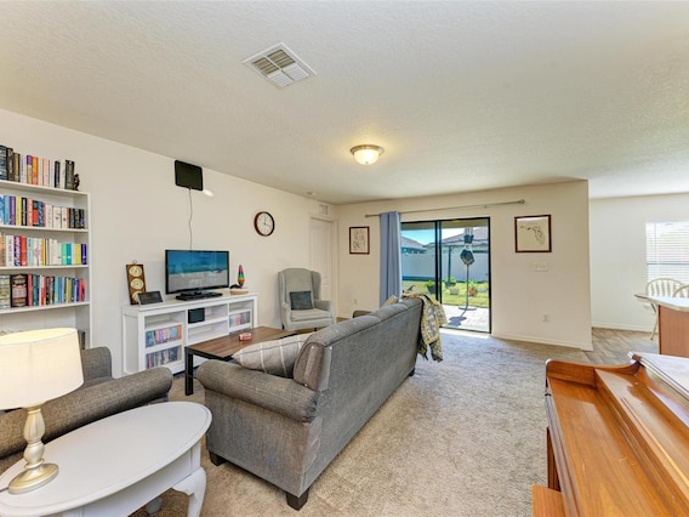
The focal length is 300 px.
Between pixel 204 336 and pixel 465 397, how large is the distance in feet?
9.12

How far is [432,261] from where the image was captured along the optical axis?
5.19 meters

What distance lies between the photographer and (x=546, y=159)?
314cm

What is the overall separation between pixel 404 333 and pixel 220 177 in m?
2.99

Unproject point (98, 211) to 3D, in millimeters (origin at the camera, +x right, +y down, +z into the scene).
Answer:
(-2230, -426, 2760)

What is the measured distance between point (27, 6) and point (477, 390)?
12.4 ft

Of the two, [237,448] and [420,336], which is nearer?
[237,448]

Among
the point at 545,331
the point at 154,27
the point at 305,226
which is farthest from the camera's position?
the point at 305,226

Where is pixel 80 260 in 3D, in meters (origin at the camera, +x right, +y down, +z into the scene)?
(-2.13, 0.01, 2.46)

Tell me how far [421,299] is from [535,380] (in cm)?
141

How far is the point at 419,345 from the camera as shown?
9.87ft

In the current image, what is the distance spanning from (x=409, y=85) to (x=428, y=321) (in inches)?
80.3

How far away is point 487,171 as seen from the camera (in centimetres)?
360

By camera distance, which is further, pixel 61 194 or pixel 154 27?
pixel 61 194

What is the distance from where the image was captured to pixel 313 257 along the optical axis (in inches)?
219

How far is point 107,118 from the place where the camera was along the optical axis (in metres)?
2.35

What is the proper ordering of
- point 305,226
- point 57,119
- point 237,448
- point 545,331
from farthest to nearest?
point 305,226 → point 545,331 → point 57,119 → point 237,448

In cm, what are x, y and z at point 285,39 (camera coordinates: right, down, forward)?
(-28, -107, 146)

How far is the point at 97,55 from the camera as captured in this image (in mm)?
1608

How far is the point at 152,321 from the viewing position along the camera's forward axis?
3.08 m

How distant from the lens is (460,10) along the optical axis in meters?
1.27

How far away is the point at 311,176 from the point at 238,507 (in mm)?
3343

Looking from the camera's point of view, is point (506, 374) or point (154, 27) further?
point (506, 374)
